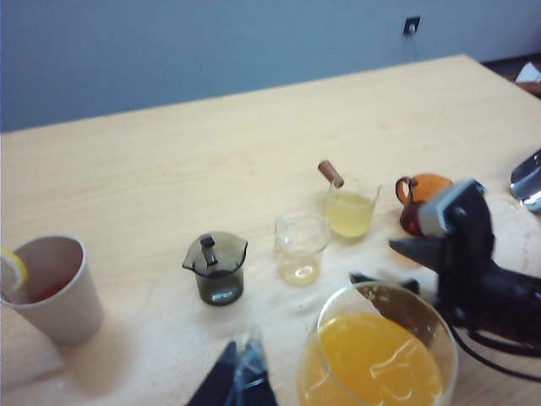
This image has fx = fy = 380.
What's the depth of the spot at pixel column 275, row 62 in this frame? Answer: about 1.91 m
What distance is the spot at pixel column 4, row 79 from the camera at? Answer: about 1.48 m
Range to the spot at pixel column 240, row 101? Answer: about 0.72 m
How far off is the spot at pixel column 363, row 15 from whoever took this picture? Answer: about 1.95 m
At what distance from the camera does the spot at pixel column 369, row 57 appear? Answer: about 2.14 m
